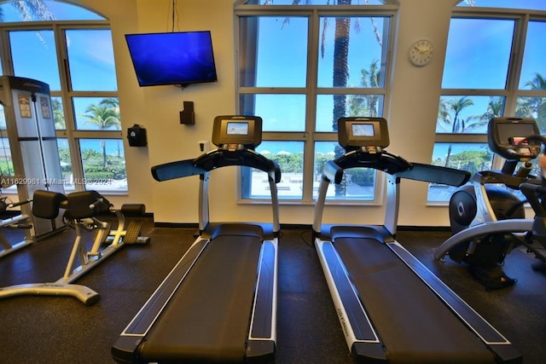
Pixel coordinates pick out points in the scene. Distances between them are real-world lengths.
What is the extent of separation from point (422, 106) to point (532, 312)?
2383 mm

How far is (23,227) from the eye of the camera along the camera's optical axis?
9.76 ft

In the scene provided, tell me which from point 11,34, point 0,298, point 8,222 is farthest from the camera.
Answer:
point 11,34

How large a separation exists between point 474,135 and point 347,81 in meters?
1.94

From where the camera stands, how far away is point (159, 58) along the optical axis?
3.15 m

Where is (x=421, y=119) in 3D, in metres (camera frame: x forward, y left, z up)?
(3.36, -1.94, 0.81)

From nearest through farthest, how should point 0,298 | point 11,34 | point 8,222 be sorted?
point 0,298 → point 8,222 → point 11,34

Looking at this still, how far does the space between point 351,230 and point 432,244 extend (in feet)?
3.79

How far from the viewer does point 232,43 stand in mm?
3256

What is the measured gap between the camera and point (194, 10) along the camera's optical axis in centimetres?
320

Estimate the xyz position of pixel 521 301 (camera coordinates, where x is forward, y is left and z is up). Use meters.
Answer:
(2.23, -2.15, -1.03)

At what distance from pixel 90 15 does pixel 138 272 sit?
3735 millimetres

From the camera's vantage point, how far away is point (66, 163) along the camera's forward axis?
4.21 m

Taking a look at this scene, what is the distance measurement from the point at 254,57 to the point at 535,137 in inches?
121

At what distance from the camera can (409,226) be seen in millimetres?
3666

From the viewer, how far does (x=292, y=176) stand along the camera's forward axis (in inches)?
149

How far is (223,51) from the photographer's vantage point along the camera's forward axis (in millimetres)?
3277

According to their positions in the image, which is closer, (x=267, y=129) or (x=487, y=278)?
(x=487, y=278)

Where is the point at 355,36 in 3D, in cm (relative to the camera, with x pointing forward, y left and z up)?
(341, -109, 193)

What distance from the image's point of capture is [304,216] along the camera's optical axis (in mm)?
3713

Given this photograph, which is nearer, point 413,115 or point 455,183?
point 455,183

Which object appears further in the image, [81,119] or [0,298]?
[81,119]

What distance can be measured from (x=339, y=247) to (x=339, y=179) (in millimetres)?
836
